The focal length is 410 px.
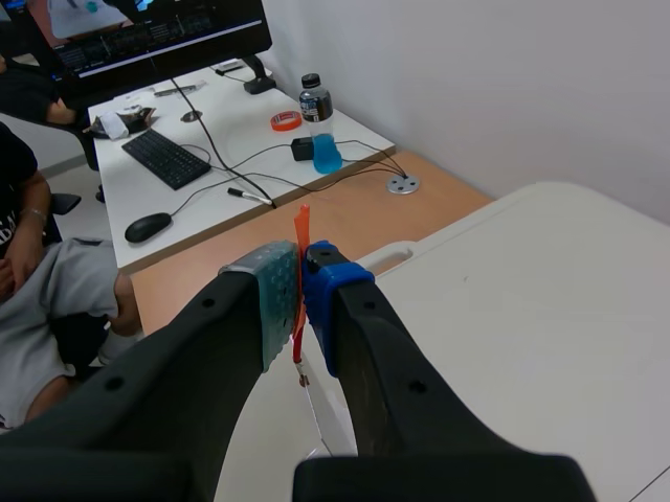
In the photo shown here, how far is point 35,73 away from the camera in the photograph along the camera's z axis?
1.834 meters

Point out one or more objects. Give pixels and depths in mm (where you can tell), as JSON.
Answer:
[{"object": "orange handle", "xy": [303, 226]}, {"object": "seated person", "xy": [42, 283], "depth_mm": 1025}, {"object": "keyboard", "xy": [168, 159], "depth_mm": 1126}]

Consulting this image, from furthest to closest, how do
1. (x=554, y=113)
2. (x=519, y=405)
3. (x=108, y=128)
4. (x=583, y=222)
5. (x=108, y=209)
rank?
(x=108, y=128) → (x=108, y=209) → (x=554, y=113) → (x=583, y=222) → (x=519, y=405)

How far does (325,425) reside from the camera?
1.101ft

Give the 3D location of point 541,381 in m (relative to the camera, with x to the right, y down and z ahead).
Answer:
(0.162, 0.107, 0.326)

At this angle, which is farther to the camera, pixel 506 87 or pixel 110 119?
pixel 110 119

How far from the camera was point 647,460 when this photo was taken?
10.82 inches

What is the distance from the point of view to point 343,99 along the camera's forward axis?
3.853ft

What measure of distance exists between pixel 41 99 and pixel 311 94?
1.704 meters

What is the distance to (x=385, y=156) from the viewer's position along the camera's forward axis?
100.5 cm

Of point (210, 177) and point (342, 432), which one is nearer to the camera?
point (342, 432)

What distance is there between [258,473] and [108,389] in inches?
12.40

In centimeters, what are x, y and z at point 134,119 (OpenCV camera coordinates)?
(-68.8, -43.0, 135.5)

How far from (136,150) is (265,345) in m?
1.291

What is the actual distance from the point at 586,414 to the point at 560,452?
0.124 ft

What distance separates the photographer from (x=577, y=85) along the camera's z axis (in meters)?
0.565

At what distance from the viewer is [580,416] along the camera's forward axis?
30.2 centimetres

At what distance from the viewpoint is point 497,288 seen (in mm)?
398
